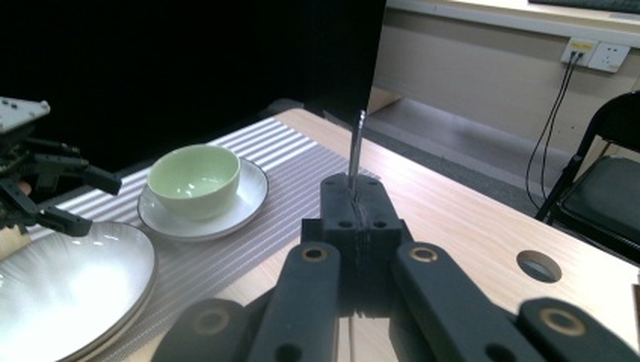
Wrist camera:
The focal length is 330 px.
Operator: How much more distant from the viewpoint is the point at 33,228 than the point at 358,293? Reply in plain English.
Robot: From the camera, the point at 33,228 is more distant than the point at 358,293 by 37.3 cm.
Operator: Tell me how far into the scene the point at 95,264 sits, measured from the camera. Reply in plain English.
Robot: The point at 95,264 appears at a camera distance of 39.3 cm.
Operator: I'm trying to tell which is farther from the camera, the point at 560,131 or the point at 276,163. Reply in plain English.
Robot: Comparing how far the point at 560,131 and the point at 276,163 are from the camera, the farther is the point at 560,131.
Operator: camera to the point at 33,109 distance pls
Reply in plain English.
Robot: The point at 33,109 sits 30.9 cm from the camera.
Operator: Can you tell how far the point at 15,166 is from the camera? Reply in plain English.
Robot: From the lens, the point at 15,166 is about 32.0 cm away.
